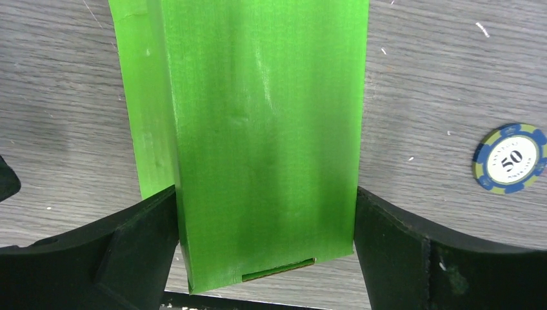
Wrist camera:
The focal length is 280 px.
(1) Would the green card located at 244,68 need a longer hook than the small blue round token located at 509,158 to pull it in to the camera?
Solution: no
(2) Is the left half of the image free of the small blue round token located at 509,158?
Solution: yes
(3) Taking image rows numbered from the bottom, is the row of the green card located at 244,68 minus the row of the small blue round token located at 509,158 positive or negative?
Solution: positive
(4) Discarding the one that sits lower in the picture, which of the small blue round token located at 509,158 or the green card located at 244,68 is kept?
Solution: the green card
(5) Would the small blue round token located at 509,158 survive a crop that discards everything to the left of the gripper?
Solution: yes
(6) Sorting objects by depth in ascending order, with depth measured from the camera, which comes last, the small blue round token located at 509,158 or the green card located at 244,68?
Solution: the small blue round token
